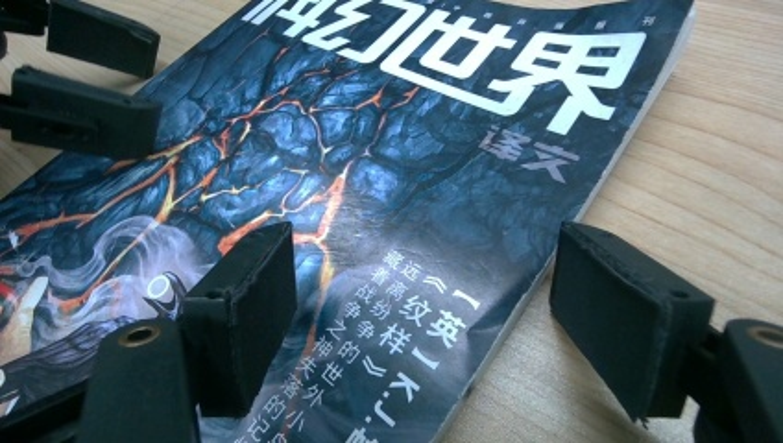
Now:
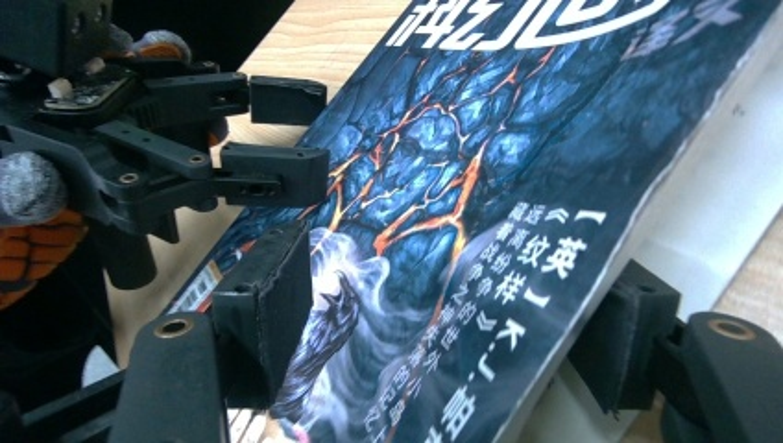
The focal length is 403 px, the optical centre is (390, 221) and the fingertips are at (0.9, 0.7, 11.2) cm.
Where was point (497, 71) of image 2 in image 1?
[362, 86]
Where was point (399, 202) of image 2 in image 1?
[250, 203]
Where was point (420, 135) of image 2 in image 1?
[275, 131]
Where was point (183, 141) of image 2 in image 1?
out of view
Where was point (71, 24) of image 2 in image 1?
out of view
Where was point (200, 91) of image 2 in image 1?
out of view
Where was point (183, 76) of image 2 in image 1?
out of view
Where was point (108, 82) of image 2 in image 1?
out of view
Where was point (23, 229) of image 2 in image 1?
out of view
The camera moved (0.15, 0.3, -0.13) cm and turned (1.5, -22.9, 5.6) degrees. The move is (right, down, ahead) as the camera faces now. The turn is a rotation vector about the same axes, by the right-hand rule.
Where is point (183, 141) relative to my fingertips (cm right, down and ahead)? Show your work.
Match in image 1: out of view, so can't triangulate
Depth ≈ 21.1 cm
Right of the camera = (x - centre x) × depth / focal length = (183 - 390) × 21.1 / 403 = -10.8 cm
Down from the camera = (y - centre y) × depth / focal length = (141 - 221) × 21.1 / 403 = -4.2 cm
Offset = (right, down, depth) - fingertips = (-10.8, -4.2, 21.1) - (0.9, 0.7, 11.2) = (-11.7, -4.9, 9.9) cm
Between the fingers? no
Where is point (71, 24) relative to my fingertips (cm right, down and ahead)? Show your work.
Match in image 1: out of view, so can't triangulate
Depth ≈ 14.2 cm
Right of the camera ≈ -11.4 cm
Down from the camera ≈ -7.0 cm
Offset = (right, down, depth) - fingertips = (-11.4, -7.0, 14.2) - (0.9, 0.7, 11.2) = (-12.3, -7.7, 3.0) cm
Between the fingers? no
